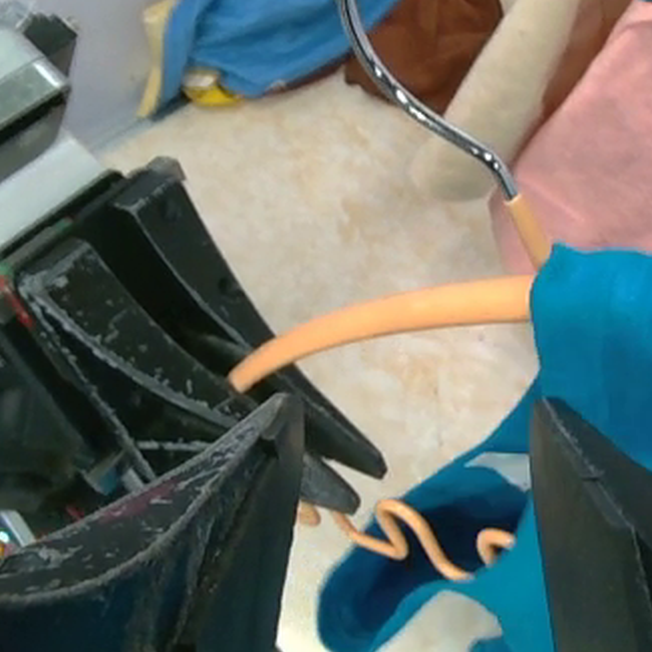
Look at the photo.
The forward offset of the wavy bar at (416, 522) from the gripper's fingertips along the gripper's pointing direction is 0.028 meters.
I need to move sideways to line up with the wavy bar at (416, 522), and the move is 0.003 meters to the left.
